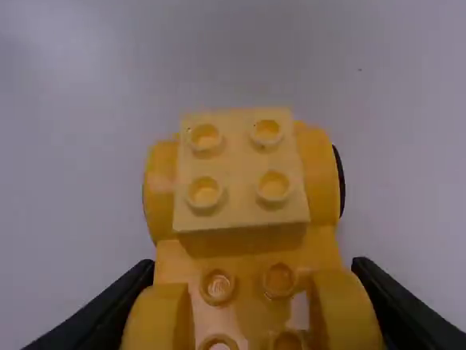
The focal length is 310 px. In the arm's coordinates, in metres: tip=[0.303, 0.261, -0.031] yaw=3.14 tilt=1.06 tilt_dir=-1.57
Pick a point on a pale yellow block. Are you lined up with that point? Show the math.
Pale yellow block: at (238, 199)
Going straight down, the gripper lands at: (258, 276)
Gap right in the picture ≈ -0.004 m
Gap up in the picture ≈ 0.009 m
Picture right, in the arm's axes = (cos(yaw), sin(yaw)) = (cos(3.14), sin(3.14)) = (-1.000, 0.002)
Picture up, in the arm's axes = (-sin(yaw), cos(yaw)) = (-0.002, -1.000)
Move = gap right × picture right + gap up × picture up = -0.004 × (-1.000, 0.002) + 0.009 × (-0.002, -1.000) = (0.004, -0.009) m
Goal = tip + move = (0.303, 0.261) + (0.004, -0.009) = (0.307, 0.252) m
Distance to move = √(0.004² + (-0.009)²) = 0.010 m
Lined up (within 0.02 m)? 0.010 < 0.02, so yes
